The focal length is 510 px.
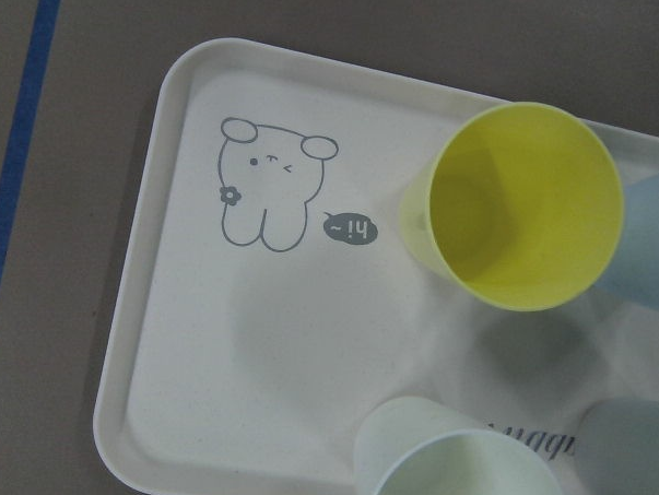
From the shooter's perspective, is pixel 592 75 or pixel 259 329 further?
pixel 592 75

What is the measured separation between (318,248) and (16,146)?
0.505 ft

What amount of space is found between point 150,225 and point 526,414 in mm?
218

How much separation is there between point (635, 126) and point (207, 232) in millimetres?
241

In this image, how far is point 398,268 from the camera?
0.264 metres

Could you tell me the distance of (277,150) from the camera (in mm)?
257

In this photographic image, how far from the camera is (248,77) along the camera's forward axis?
0.839 feet

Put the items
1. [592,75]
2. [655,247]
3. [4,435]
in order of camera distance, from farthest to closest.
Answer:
[592,75] → [4,435] → [655,247]

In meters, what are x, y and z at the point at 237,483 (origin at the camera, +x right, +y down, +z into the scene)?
(-0.045, 0.117, 0.252)

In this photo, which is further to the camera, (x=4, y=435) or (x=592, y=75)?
(x=592, y=75)

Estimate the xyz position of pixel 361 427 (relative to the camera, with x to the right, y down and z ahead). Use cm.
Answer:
(1.6, 9.2, 26.0)

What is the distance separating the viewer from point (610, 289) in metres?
0.253

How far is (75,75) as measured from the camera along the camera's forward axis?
249mm

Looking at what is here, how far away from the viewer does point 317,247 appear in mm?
259

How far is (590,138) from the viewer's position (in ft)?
0.615

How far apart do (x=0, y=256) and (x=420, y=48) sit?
234 millimetres

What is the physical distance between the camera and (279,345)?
0.257 m
